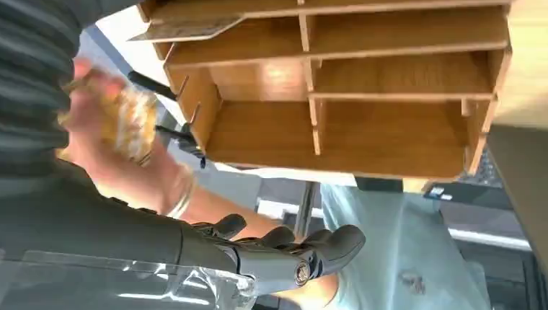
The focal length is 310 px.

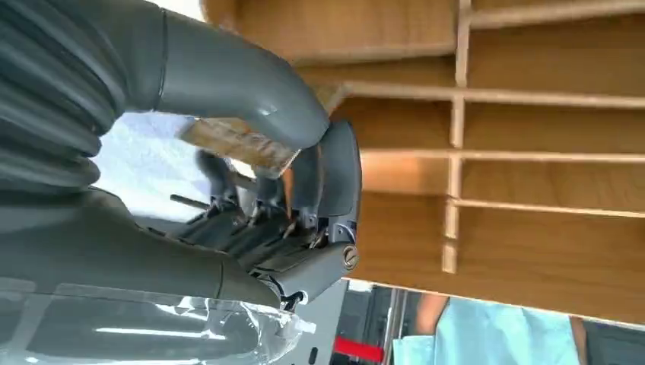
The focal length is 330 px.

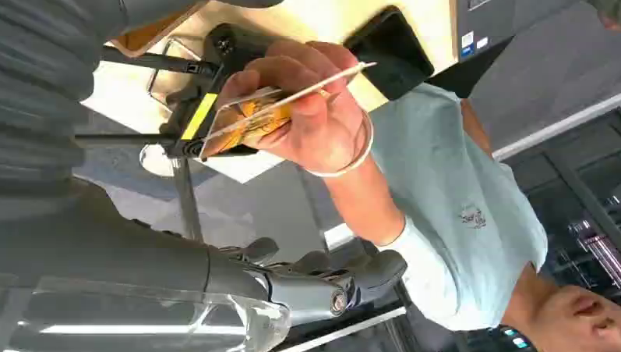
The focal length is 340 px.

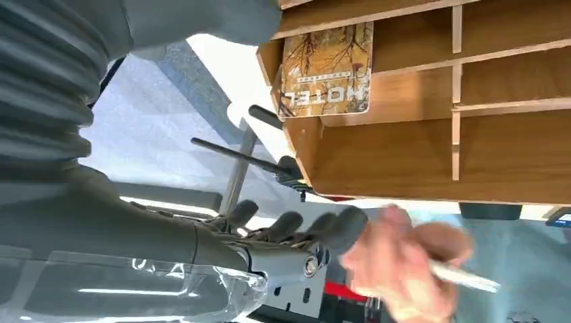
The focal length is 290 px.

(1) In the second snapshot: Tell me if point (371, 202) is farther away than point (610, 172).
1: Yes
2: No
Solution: 1
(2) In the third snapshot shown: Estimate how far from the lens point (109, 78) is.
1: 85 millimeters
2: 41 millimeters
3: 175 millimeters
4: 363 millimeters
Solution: 4
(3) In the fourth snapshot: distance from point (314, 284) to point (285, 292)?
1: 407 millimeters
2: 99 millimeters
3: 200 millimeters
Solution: 2
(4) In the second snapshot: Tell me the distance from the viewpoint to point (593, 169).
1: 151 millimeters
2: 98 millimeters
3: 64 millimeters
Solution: 1
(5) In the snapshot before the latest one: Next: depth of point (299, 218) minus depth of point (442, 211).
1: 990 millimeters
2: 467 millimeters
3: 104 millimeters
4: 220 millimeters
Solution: 2
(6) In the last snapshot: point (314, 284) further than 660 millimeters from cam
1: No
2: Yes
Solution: 2
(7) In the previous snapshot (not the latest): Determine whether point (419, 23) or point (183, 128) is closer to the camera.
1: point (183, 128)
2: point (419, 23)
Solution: 1
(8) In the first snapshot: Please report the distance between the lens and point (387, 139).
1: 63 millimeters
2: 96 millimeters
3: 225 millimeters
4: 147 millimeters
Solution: 3
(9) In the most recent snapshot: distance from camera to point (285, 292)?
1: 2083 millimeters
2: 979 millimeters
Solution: 2
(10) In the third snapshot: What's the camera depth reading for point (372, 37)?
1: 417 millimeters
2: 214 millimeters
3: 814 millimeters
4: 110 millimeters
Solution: 1
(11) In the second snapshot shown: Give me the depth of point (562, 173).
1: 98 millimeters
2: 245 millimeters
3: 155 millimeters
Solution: 3
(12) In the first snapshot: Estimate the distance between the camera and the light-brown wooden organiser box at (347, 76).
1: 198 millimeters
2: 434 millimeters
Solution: 1
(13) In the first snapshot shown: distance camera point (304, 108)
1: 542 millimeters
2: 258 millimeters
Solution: 2
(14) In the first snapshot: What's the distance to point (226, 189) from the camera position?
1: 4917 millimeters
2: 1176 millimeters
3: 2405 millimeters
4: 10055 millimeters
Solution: 2
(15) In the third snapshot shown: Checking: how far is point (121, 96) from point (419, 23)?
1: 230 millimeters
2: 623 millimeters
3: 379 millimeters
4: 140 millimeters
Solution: 3
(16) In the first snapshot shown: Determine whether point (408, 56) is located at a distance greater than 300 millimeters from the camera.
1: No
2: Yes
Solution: 1
